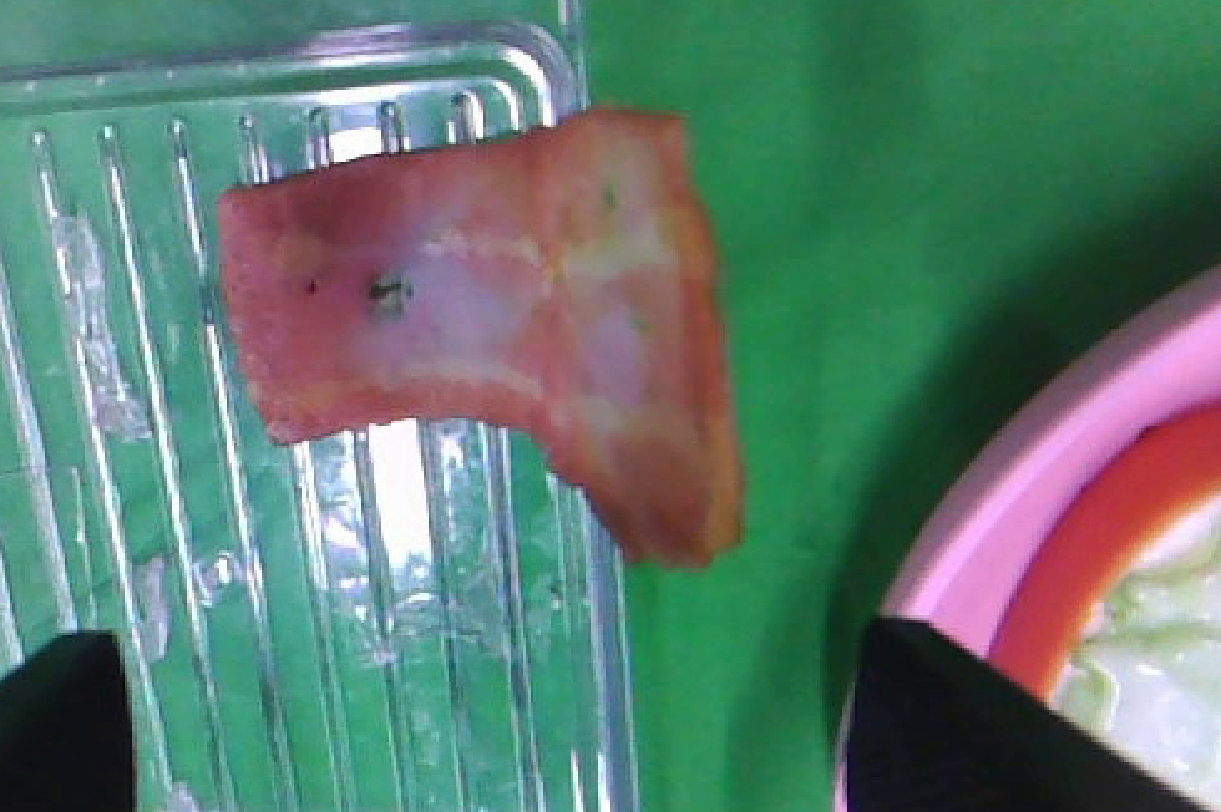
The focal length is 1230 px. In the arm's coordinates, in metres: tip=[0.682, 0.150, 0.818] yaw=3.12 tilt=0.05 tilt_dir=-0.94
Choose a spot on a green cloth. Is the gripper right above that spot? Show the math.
Green cloth: at (980, 80)
Where the gripper would land: (491, 424)
Offset right in the image ≈ 0.072 m
Offset up in the image ≈ 0.056 m
Image right, in the arm's axes = (cos(yaw), sin(yaw)) = (cos(3.12), sin(3.12)) = (-1.000, 0.022)
Image up, in the arm's axes = (-sin(yaw), cos(yaw)) = (-0.022, -1.000)
Move = offset right × image right + offset up × image up = 0.072 × (-1.000, 0.022) + 0.056 × (-0.022, -1.000) = (-0.073, -0.054) m
Goal = tip + move = (0.682, 0.150) + (-0.073, -0.054) = (0.609, 0.096) m
Distance to move = √((-0.073)² + (-0.054)²) = 0.091 m
Lined up (within 0.02 m)? 0.091 ≥ 0.02, so no
